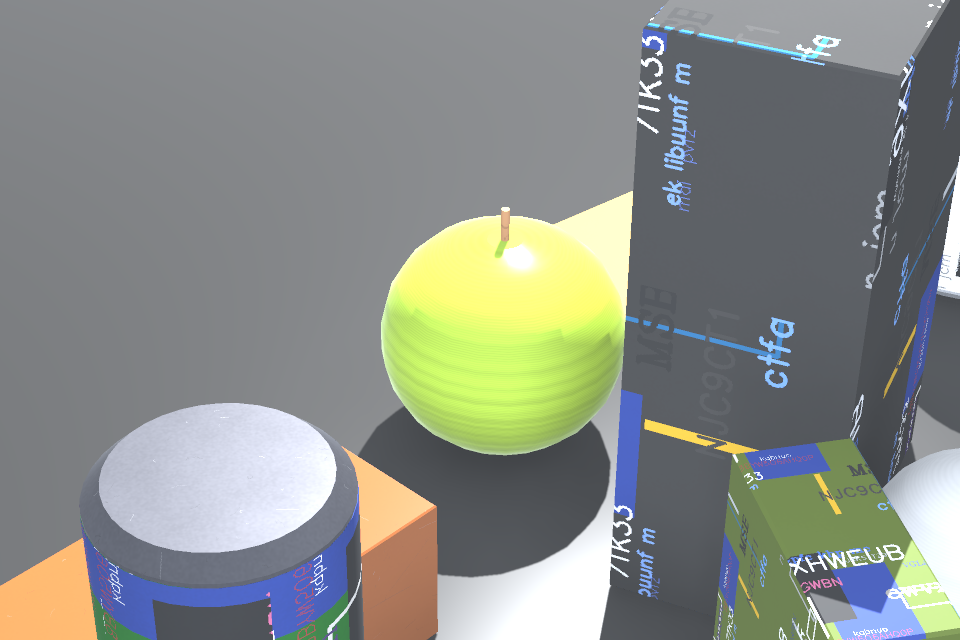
> Which is closest to the camera between the spot at (x=753, y=306) and the spot at (x=926, y=304)?
The spot at (x=753, y=306).
> How far does the camera sit from the spot at (x=889, y=292)? (in metres)
0.484 metres.
> Is the spot at (x=638, y=273) farther from the camera than the spot at (x=843, y=585), or is it the other way around?
The spot at (x=638, y=273).
> Kindly provide the distance between the spot at (x=753, y=306) and the spot at (x=926, y=304). (in metres)
0.099 metres.
> Tell me if the spot at (x=844, y=198) is beyond 1 metre from the camera. Reply YES or NO.
NO.
